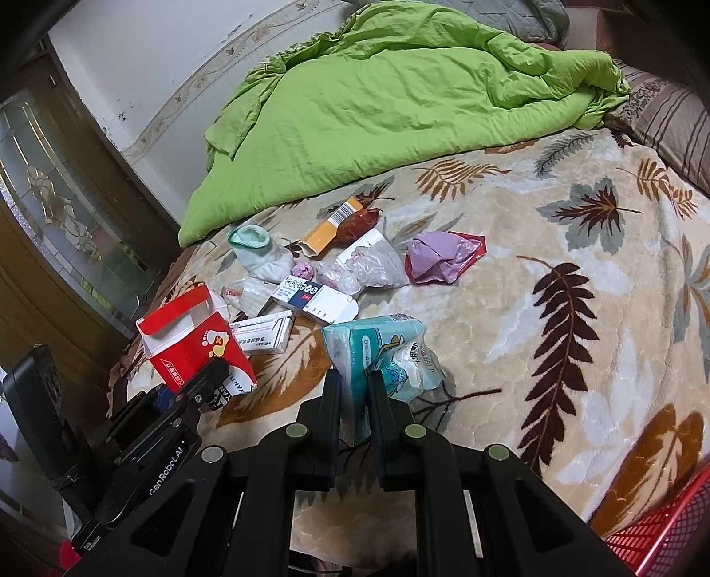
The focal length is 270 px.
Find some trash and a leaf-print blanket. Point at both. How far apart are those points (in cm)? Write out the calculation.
Trash: at (262, 257), depth ≈ 35.4 cm
Leaf-print blanket: at (573, 341), depth ≈ 15.0 cm
Gap across the image ≈ 29.8 cm
Depth gap = 35.4 - 15.0 = 20.4 cm
Distance = √(gap across the image² + depth gap²) = √(29.8² + 20.4²) = 36.1 cm
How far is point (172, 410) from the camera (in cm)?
13.1
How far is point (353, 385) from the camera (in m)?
0.11
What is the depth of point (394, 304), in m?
0.26
